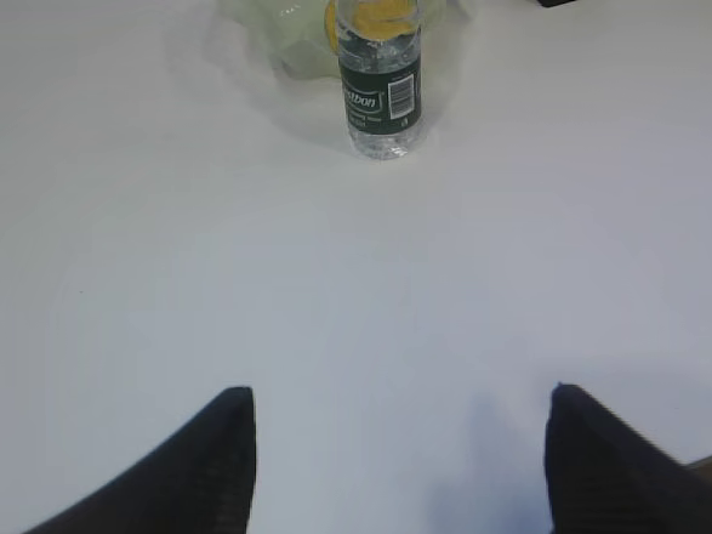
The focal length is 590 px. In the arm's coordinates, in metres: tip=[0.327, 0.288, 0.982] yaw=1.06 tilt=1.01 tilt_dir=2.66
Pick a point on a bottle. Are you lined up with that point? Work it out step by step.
Bottle: at (379, 30)
Going straight down, the gripper lands: below the image
Offset right in the image ≈ -0.015 m
Offset up in the image ≈ 0.311 m
Image right, in the arm's axes = (cos(yaw), sin(yaw)) = (cos(1.06), sin(1.06)) = (0.489, 0.872)
Image up, in the arm's axes = (-sin(yaw), cos(yaw)) = (-0.872, 0.489)
Move = offset right × image right + offset up × image up = -0.015 × (0.489, 0.872) + 0.311 × (-0.872, 0.489) = (-0.279, 0.139) m
Goal = tip + move = (0.327, 0.288) + (-0.279, 0.139) = (0.048, 0.427) m
Length of the move = √((-0.279)² + 0.139²) = 0.312 m
Lined up (within 0.02 m)? 0.312 ≥ 0.02, so no
